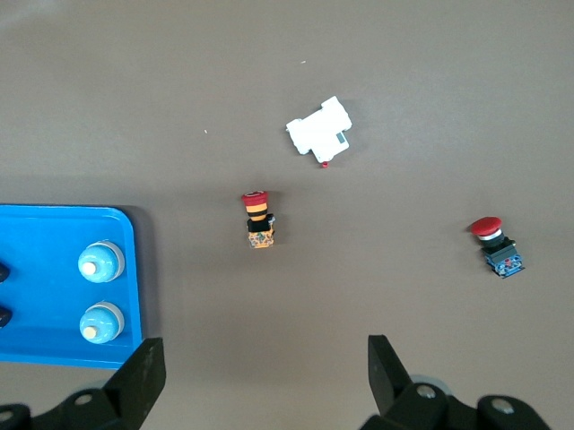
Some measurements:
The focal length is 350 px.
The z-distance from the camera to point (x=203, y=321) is 554 mm.
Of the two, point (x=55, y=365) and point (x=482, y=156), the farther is point (x=55, y=365).
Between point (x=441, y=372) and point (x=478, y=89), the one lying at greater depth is point (x=441, y=372).
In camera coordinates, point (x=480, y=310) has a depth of 501 mm.
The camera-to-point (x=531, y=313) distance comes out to 493 mm.
